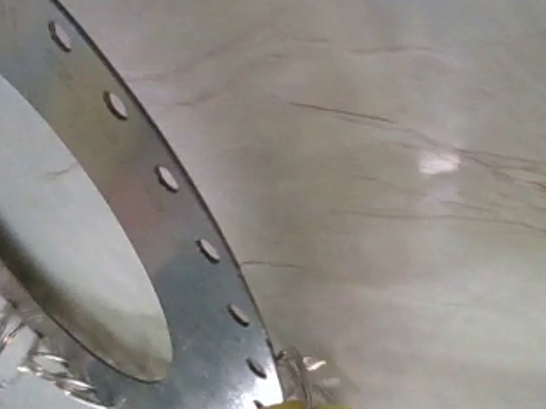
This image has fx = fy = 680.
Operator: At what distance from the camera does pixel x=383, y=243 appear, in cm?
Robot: About 11.3 cm.
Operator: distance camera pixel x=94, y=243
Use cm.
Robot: Approximately 16.3 cm.
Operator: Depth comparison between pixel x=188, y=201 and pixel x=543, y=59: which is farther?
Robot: I think pixel x=188, y=201.
